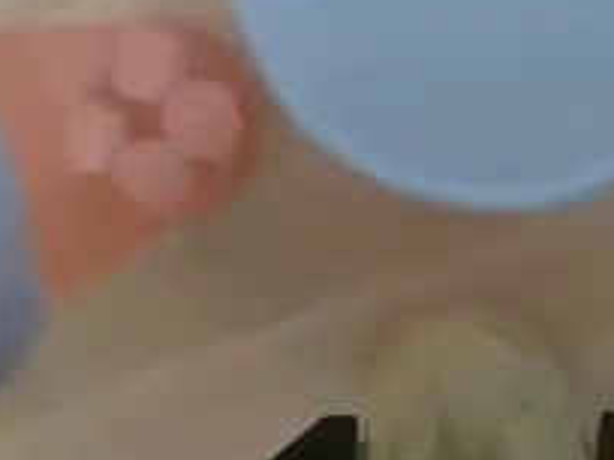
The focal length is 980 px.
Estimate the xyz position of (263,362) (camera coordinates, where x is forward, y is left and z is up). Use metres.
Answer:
(0.116, 0.005, -0.016)

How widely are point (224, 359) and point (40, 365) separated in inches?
0.95

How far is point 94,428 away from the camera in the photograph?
0.407ft

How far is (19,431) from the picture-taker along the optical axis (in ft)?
0.417

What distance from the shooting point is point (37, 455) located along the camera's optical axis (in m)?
0.127

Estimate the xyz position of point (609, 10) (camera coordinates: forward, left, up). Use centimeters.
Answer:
(4.1, -1.3, 0.9)

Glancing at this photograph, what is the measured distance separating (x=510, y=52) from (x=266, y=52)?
0.011 m

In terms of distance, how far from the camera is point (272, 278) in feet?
0.371

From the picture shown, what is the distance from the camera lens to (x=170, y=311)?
11.8 centimetres

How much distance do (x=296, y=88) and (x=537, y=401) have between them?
0.063m

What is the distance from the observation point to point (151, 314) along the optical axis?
118 millimetres

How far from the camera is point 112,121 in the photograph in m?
0.098

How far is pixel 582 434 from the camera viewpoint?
10.7 centimetres

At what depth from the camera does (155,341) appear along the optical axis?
0.390 ft

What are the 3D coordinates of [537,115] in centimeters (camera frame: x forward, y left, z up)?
(4.3, -1.0, 0.5)

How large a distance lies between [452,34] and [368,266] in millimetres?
68
